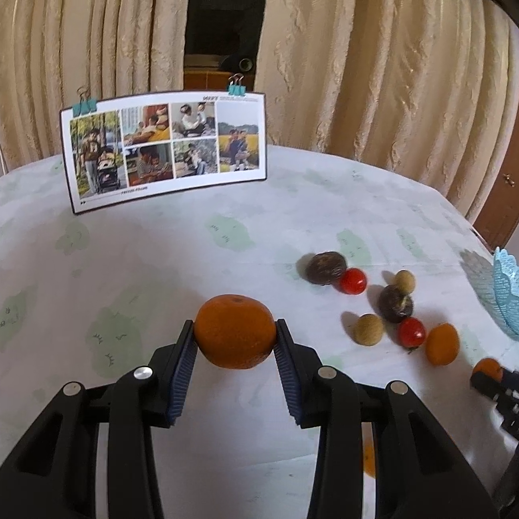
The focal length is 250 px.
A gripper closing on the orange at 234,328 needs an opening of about 3.6 cm.
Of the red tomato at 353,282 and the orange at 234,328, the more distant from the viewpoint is the red tomato.
